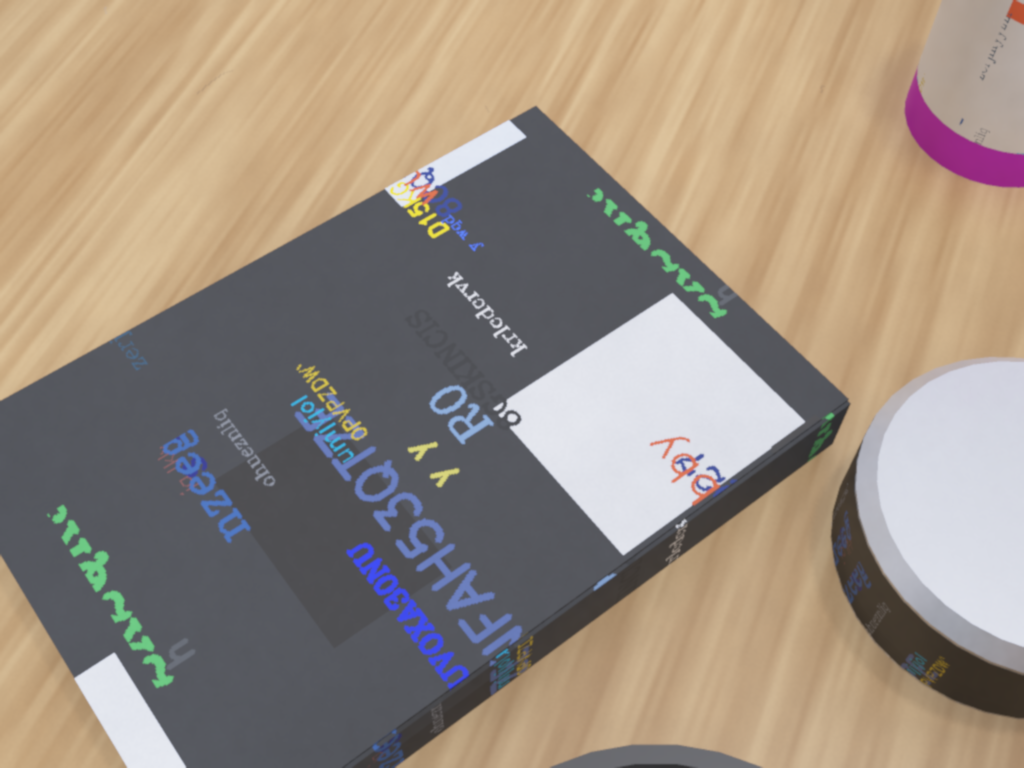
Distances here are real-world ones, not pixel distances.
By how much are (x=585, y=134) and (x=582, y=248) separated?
0.07 m

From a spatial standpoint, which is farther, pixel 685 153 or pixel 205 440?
pixel 685 153

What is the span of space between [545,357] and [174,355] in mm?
97

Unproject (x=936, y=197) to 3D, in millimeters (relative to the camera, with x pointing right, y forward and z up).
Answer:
(131, 390, 58)

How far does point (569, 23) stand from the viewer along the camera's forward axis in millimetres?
430

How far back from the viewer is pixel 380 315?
337 mm

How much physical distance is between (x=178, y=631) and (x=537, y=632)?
3.23 inches

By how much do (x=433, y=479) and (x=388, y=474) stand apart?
0.01 meters

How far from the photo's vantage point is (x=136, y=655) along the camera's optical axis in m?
0.28

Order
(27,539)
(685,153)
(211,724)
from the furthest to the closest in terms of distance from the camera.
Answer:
(685,153) > (27,539) > (211,724)

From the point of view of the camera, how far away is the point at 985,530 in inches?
11.39

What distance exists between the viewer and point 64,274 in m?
0.37

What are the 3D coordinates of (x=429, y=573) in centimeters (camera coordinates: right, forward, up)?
(-1.9, 29.6, -4.5)

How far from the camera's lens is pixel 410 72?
0.42 meters

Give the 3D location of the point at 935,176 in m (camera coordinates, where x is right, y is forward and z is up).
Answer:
(0.132, 0.394, 0.065)

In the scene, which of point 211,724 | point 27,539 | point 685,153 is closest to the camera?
point 211,724

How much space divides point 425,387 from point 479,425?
18 millimetres

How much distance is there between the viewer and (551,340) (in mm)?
333

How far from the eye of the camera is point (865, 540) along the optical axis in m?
0.29

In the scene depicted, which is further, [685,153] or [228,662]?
[685,153]

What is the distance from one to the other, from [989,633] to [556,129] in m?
0.19

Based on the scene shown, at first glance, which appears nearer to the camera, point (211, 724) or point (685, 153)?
point (211, 724)

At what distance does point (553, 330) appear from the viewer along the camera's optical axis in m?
0.33
